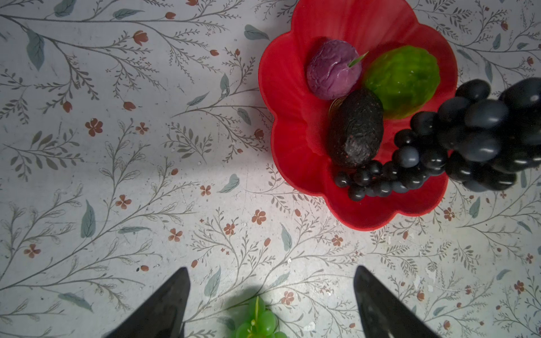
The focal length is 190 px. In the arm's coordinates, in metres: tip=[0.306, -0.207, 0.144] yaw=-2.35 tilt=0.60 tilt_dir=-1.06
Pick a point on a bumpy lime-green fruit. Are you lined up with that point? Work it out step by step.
Bumpy lime-green fruit: pixel (401, 76)
Spot straight below the gripper: (247, 227)
Error right in the picture ≈ 0.152 m
Error up in the picture ≈ 0.151 m
Picture right, in the arm's axes = (cos(yaw), sin(yaw)) = (cos(-2.35), sin(-2.35)) = (-0.703, -0.711)
Picture up, in the arm's axes = (-sin(yaw), cos(yaw)) = (0.711, -0.703)
Move = error right × picture right + error up × picture up = 0.152 × (-0.703, -0.711) + 0.151 × (0.711, -0.703) = (0.001, -0.214) m
Target = tip + move = (0.306, -0.207) + (0.001, -0.214) = (0.307, -0.421) m
Distance to move = √(0.001² + (-0.214)²) = 0.214 m
Lined up (within 0.02 m)? 0.214 ≥ 0.02, so no
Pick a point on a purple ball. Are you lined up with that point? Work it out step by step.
Purple ball: pixel (331, 78)
Spot straight below the gripper: (247, 227)
Error right in the picture ≈ 0.082 m
Error up in the picture ≈ 0.152 m
Picture right, in the arm's axes = (cos(yaw), sin(yaw)) = (cos(-2.35), sin(-2.35)) = (-0.703, -0.711)
Picture up, in the arm's axes = (-sin(yaw), cos(yaw)) = (0.711, -0.703)
Move = error right × picture right + error up × picture up = 0.082 × (-0.703, -0.711) + 0.152 × (0.711, -0.703) = (0.050, -0.165) m
Target = tip + move = (0.306, -0.207) + (0.050, -0.165) = (0.356, -0.372) m
Distance to move = √(0.050² + (-0.165)²) = 0.172 m
Lined up (within 0.02 m)? 0.172 ≥ 0.02, so no
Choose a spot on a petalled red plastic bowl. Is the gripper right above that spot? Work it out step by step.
Petalled red plastic bowl: pixel (380, 26)
Spot straight below the gripper: (247, 227)
Error right in the picture ≈ 0.158 m
Error up in the picture ≈ 0.231 m
Picture right, in the arm's axes = (cos(yaw), sin(yaw)) = (cos(-2.35), sin(-2.35)) = (-0.703, -0.711)
Picture up, in the arm's axes = (-sin(yaw), cos(yaw)) = (0.711, -0.703)
Move = error right × picture right + error up × picture up = 0.158 × (-0.703, -0.711) + 0.231 × (0.711, -0.703) = (0.053, -0.275) m
Target = tip + move = (0.306, -0.207) + (0.053, -0.275) = (0.359, -0.482) m
Distance to move = √(0.053² + (-0.275)²) = 0.280 m
Lined up (within 0.02 m)? 0.280 ≥ 0.02, so no
